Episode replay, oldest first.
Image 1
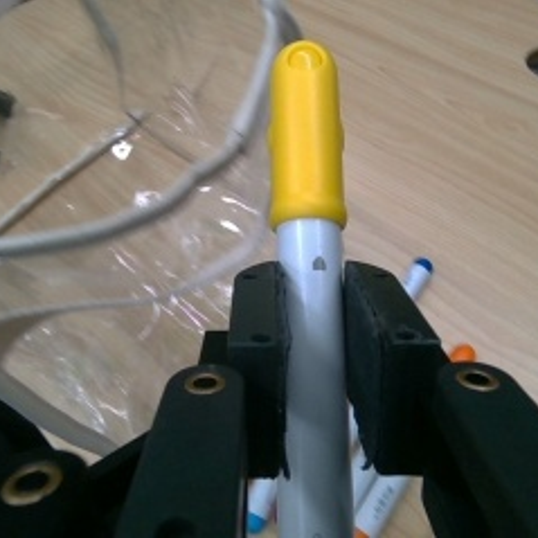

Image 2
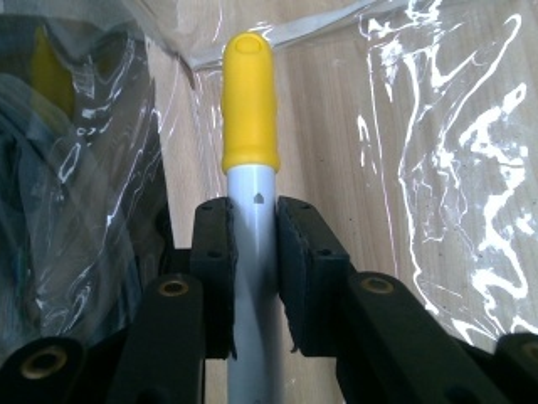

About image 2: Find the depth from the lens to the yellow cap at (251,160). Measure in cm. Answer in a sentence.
The yellow cap at (251,160) has a depth from the camera of 10.7 centimetres.
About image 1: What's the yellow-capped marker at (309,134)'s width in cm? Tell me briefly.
Edge to edge, the yellow-capped marker at (309,134) spans 1.9 centimetres.
